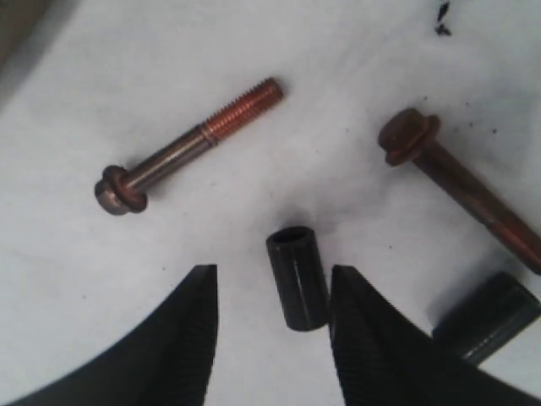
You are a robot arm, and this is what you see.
Q: The spot at (422,349) or the spot at (246,379), farther from camera?
A: the spot at (246,379)
Q: The spot at (183,109) or the spot at (452,368), farther from camera?
A: the spot at (183,109)
Q: The spot at (231,284) or the spot at (411,373), farther from camera?
A: the spot at (231,284)
Q: Give the depth of the spot at (232,271) relative to the camera. Round it.
A: 19 centimeters
Q: Measure how far the spot at (232,271) and the spot at (246,379) are from each other. Round it.
A: 5 centimeters
Q: Based on this photo, what's the distance between the spot at (231,284) and the spot at (422,349)? Round it.
A: 12 centimeters
